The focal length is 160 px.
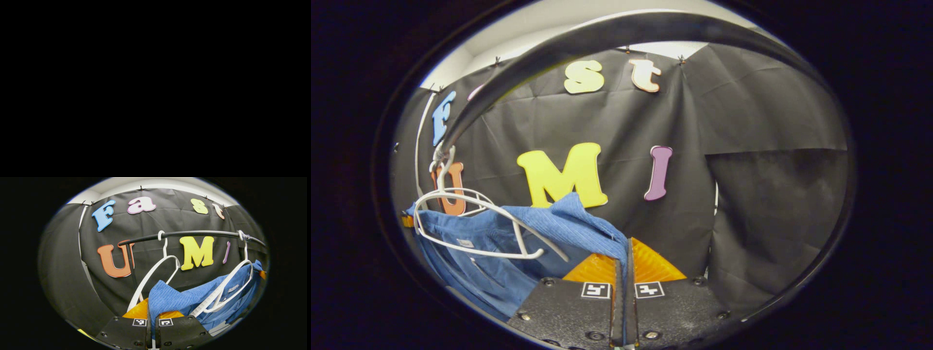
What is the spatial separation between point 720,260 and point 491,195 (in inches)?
45.83

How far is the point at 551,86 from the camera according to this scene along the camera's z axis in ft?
1.791

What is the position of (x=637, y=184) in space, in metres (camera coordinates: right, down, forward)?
(0.064, 0.026, 0.670)

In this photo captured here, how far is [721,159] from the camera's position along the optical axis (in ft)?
2.017

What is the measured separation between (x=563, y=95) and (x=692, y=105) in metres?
0.708

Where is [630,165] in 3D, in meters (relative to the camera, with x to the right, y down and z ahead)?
(0.033, -0.069, 0.666)

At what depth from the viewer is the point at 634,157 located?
67.4 cm

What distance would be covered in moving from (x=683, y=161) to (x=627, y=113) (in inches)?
14.83

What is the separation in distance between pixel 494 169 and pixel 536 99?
0.391m

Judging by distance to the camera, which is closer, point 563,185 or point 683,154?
point 563,185

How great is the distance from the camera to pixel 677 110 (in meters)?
0.754

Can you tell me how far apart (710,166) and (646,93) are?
543 millimetres

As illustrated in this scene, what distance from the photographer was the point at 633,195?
2.191 feet

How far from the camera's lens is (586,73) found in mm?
596

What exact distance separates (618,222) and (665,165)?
0.360m

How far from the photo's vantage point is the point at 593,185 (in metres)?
0.621

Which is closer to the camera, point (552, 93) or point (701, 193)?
point (552, 93)

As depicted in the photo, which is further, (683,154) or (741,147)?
(683,154)

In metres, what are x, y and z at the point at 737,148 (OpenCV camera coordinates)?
(0.483, -0.147, 0.523)

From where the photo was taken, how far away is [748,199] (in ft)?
1.598

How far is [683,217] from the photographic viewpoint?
2.364 feet
